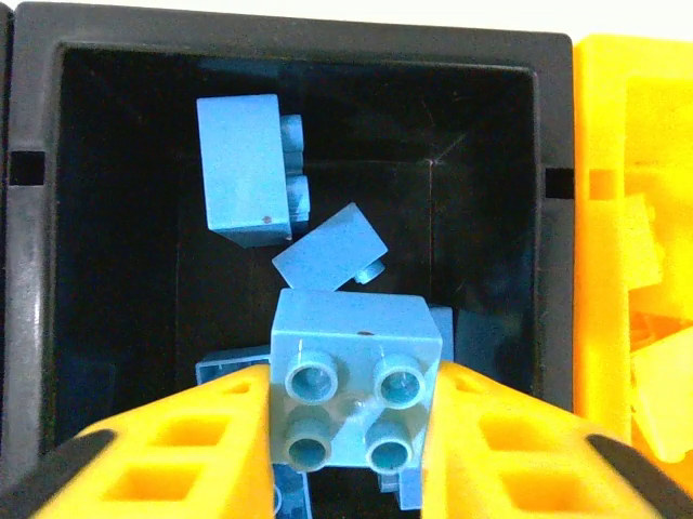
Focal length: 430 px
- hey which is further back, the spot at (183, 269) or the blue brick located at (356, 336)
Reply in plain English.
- Measured from the camera, the farther of the spot at (183, 269) and the blue brick located at (356, 336) is the spot at (183, 269).
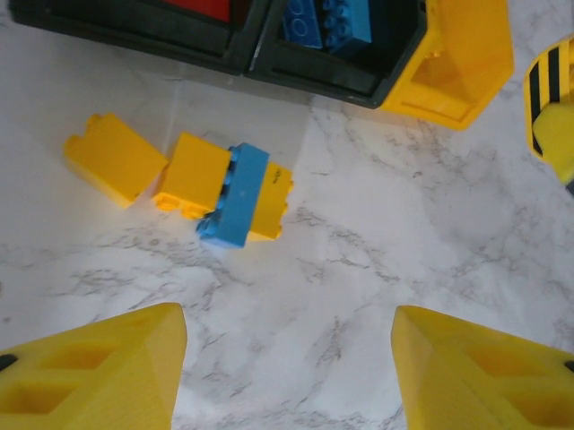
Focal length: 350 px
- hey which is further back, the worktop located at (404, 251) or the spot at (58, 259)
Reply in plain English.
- Measured from the camera, the farther of the worktop located at (404, 251) and the spot at (58, 259) is the worktop located at (404, 251).
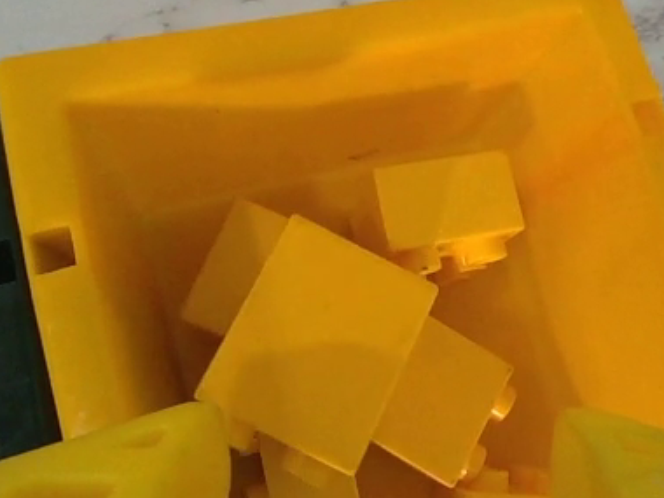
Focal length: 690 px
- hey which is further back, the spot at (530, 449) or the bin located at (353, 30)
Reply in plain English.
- Measured from the camera, the farther of the spot at (530, 449) and the bin located at (353, 30) is the spot at (530, 449).
